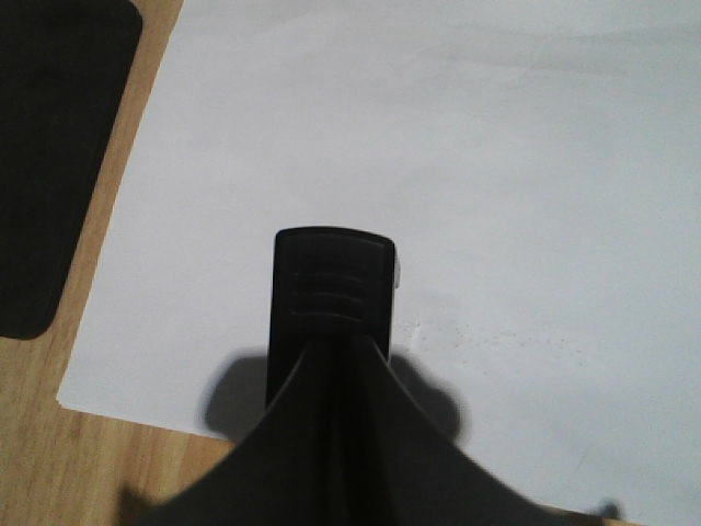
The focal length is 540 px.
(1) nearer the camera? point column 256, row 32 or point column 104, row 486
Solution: point column 104, row 486
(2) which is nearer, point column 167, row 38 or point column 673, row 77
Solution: point column 673, row 77
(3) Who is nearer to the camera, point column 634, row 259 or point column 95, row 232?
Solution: point column 634, row 259
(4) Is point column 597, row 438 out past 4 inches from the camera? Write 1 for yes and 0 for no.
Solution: 1
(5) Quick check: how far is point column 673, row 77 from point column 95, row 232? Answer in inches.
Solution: 10.7
